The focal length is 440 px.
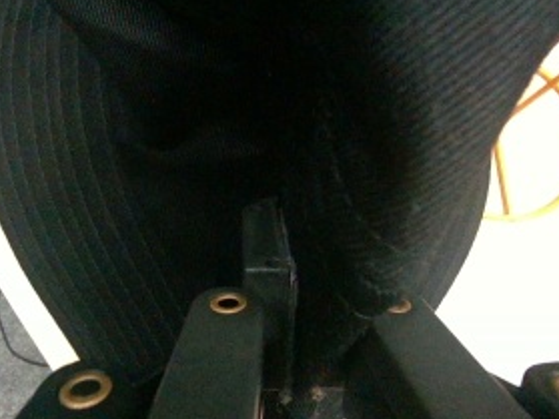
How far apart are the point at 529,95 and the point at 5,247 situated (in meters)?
0.45

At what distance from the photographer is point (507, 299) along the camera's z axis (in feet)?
1.12

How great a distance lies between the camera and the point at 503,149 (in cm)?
37.9

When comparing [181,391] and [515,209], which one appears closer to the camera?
[181,391]

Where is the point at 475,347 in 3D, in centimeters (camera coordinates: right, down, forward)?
(14.3, 10.2, 32.8)

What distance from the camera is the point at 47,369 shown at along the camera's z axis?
33.88 inches

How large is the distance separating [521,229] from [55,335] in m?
0.36

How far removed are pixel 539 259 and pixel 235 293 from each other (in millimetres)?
348

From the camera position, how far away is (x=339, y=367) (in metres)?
0.08

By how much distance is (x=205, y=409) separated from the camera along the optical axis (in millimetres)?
53

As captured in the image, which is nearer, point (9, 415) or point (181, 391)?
point (181, 391)

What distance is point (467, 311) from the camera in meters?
0.34

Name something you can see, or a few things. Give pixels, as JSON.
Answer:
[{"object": "hat", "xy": [221, 131]}]

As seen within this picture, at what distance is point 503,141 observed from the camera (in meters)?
0.38

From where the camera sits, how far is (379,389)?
6.7 cm

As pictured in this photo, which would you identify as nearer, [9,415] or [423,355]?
[423,355]

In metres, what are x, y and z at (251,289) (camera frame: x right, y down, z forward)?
(-0.005, 0.015, 0.080)
